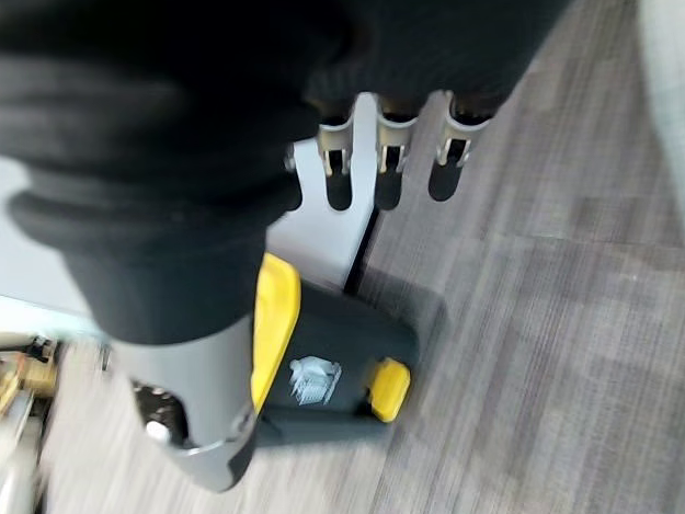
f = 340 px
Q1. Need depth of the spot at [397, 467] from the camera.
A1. 65.5 centimetres.

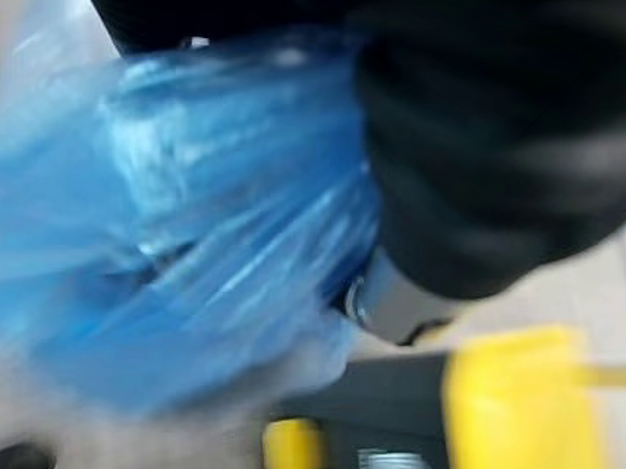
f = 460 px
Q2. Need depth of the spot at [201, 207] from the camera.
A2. 9.0 centimetres.

